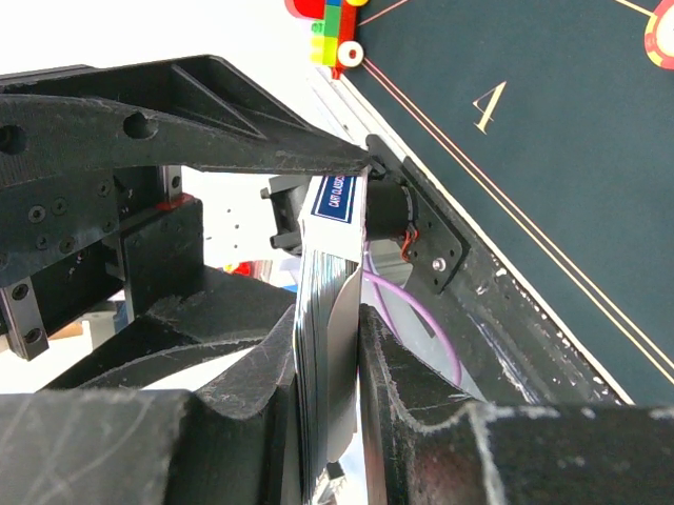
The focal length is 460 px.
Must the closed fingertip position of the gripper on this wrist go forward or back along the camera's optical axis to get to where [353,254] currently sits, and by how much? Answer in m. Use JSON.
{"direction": "back", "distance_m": 0.031}

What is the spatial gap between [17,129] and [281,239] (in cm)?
29.2

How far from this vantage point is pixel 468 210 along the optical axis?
1.366 feet

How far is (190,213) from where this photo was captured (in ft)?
0.71

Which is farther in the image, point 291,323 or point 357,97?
point 357,97

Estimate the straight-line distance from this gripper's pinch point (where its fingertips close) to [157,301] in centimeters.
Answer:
10.0

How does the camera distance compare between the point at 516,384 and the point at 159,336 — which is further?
the point at 516,384

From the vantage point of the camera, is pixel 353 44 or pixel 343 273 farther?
pixel 353 44

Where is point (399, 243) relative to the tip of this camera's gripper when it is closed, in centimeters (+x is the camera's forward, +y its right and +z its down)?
(35.8, 7.0, -3.8)

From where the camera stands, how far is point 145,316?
0.649 feet

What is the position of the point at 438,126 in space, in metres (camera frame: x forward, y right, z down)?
(0.438, 0.097, -0.120)

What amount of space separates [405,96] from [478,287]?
21.2cm

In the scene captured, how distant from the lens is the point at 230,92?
0.18m

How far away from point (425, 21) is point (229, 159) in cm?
36.1

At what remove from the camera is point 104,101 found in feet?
0.43

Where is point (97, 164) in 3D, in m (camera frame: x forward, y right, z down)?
(0.132, -0.069, -0.025)

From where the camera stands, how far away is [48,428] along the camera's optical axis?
0.03 meters

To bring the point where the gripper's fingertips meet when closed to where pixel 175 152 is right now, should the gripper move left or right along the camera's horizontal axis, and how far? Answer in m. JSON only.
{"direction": "left", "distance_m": 0.049}

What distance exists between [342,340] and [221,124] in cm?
9.0

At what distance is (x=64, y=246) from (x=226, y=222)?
270mm

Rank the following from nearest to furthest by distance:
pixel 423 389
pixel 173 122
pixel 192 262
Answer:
pixel 423 389 < pixel 173 122 < pixel 192 262

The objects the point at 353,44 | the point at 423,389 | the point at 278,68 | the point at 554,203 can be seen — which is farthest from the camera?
the point at 278,68

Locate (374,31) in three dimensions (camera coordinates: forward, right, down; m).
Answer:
(0.512, 0.042, -0.248)

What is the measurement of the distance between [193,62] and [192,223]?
0.08 m

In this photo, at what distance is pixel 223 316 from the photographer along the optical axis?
0.671 feet

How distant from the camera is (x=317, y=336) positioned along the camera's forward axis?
4.32 inches

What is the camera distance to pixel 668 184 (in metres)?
0.26
